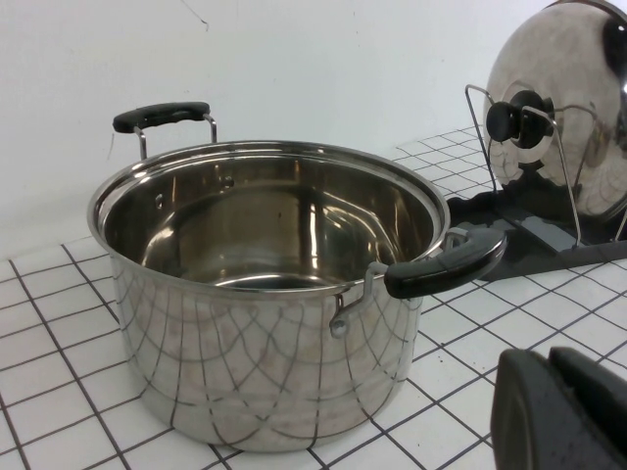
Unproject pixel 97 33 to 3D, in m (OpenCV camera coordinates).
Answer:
(-0.188, -0.185, 0.528)

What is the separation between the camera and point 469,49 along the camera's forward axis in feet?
2.880

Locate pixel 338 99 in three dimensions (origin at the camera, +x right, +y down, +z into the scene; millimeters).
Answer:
(36, -182, 752)

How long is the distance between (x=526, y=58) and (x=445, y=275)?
38.9 cm

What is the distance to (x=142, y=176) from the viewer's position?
1.409 feet

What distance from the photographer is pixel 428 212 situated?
1.304ft

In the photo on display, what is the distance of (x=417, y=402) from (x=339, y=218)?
158 millimetres

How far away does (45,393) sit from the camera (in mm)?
403

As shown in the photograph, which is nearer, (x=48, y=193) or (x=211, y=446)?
(x=211, y=446)

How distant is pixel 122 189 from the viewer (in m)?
0.408

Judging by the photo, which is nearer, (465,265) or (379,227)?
(465,265)

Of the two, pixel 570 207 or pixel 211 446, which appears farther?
pixel 570 207

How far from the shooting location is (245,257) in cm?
50.5

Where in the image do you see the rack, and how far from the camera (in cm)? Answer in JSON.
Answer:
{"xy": [529, 229], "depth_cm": 63.2}

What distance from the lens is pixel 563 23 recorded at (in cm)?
53.4

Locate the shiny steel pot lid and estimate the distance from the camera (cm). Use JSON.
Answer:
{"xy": [567, 107], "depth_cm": 53.4}

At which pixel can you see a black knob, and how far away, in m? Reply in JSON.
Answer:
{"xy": [505, 119], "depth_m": 0.563}

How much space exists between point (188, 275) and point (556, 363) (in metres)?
0.400

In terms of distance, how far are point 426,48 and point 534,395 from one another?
79.1 centimetres

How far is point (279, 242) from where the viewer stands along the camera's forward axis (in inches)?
19.96
